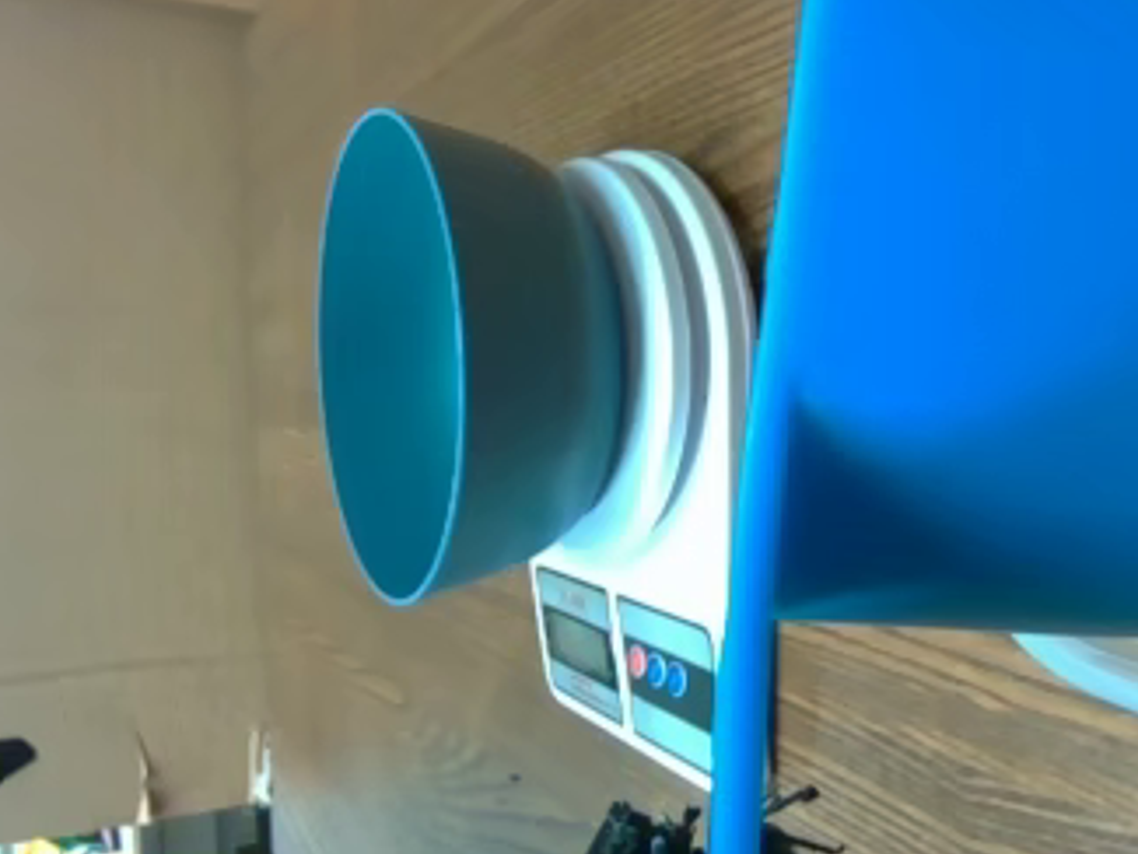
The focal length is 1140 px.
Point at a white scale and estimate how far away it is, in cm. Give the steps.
Pixel: (635, 575)
Edges: (623, 741), (665, 155)
Size in the image = √((665 - 623)² + (741 - 155)²) = 588 px
Actual size ≈ 22.1 cm
Depth = focal length × actual size / size in the image = 1140 × 22.1 / 588 = 42.8 cm
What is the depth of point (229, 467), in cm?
113.3
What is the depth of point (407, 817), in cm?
72.9
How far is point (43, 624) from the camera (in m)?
1.054
